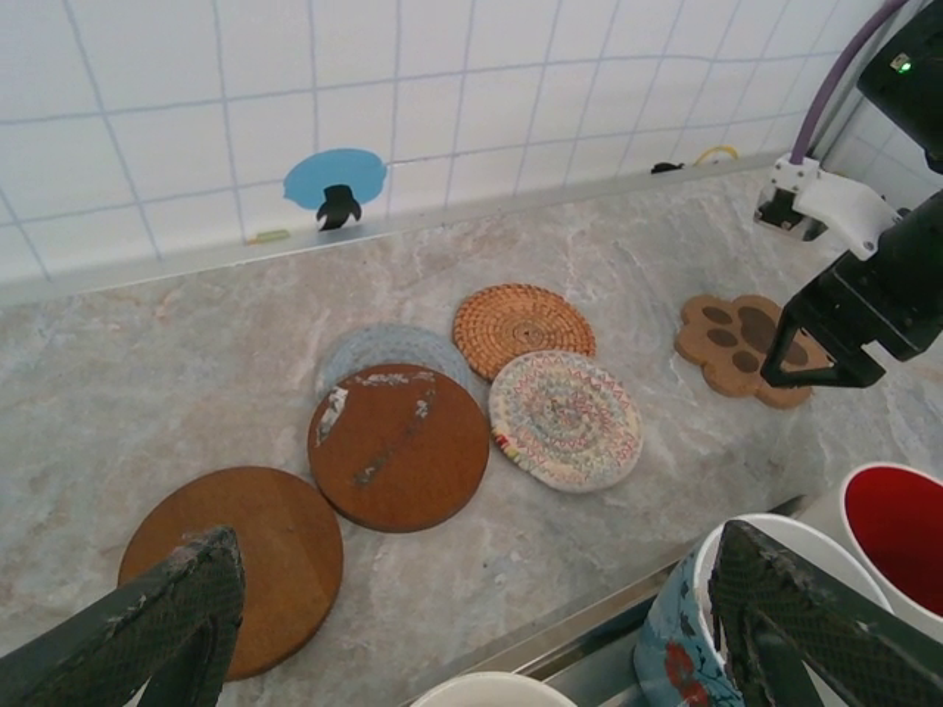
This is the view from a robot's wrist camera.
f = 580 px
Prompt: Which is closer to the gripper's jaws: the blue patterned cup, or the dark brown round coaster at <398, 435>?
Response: the blue patterned cup

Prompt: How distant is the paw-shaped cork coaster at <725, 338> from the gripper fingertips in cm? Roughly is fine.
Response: roughly 42 cm

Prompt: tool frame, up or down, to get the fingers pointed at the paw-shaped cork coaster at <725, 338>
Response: down

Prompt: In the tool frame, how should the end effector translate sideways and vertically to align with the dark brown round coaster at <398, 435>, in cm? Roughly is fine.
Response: 5 cm to the left; 13 cm down

